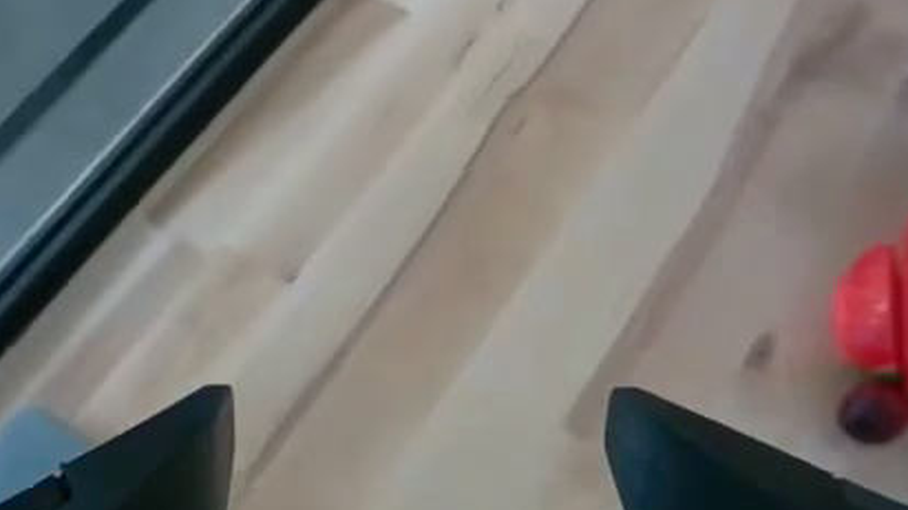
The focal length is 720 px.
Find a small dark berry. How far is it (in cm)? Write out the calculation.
Pixel: (873, 413)
Edges: (875, 380), (875, 442)
Apparent span = 442 - 380 = 62 px
Actual span ≈ 2.1 cm
Distance = focal length · actual span / apparent span = 720 · 2.1 / 62 = 24.4 cm
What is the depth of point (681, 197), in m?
0.311
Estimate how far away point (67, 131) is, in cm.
176.1
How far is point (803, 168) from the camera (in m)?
0.305
